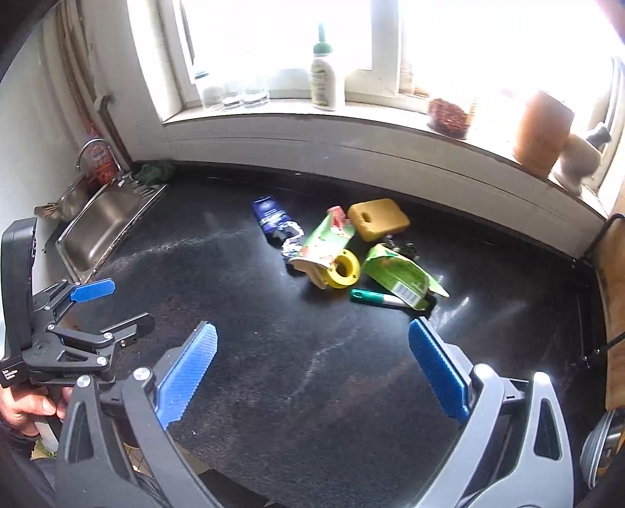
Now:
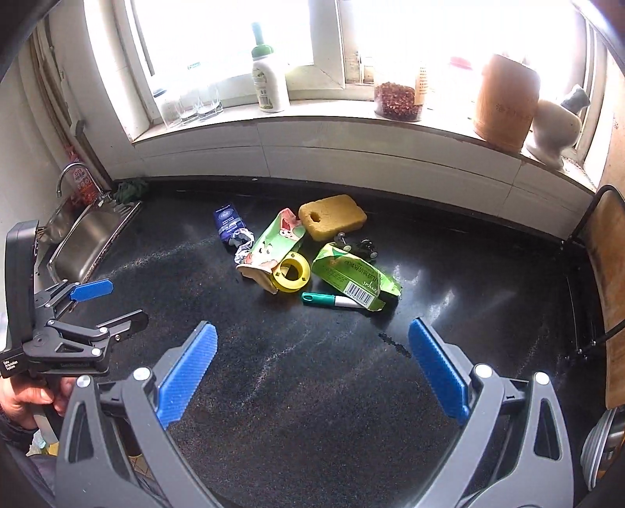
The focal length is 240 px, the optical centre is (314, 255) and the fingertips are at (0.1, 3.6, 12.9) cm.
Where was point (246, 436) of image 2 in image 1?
[291, 431]
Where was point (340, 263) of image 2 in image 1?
[391, 264]
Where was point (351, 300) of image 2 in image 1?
[398, 299]
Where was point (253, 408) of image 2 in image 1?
[300, 403]
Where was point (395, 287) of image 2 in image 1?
[443, 290]
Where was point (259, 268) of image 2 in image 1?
[317, 262]
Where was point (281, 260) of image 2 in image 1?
[335, 256]
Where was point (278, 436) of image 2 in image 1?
[325, 430]
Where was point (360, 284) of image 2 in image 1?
[408, 284]
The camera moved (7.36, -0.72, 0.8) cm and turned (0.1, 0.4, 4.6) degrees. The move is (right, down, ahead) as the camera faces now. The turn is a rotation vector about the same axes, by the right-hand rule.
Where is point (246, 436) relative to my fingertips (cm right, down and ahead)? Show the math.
In image 1: (291, 431)
Lens distortion: too large to triangulate
Depth: about 23.0 cm
Right of the camera: about -8.7 cm
Down from the camera: about 23.0 cm
From the fingertips = (right, down, depth) - fingertips = (-8.7, 23.0, 23.0) - (0.1, 3.6, 12.9) = (-8.8, 19.4, 10.1) cm
Would closing now pinch that exact spot? no
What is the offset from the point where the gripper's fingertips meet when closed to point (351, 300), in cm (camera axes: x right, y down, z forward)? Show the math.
In image 1: (398, 299)
Lens distortion: too large to triangulate
Depth: about 31.8 cm
Right of the camera = (x - centre x) * depth / focal length = (351 - 314) * 31.8 / 240 = 4.9 cm
Down from the camera = (y - centre y) * depth / focal length = (300 - 255) * 31.8 / 240 = 6.0 cm
From the fingertips = (right, down, depth) - fingertips = (4.9, 6.0, 31.8) - (0.1, 3.6, 12.9) = (4.8, 2.4, 18.9) cm
Would closing now pinch that exact spot? no
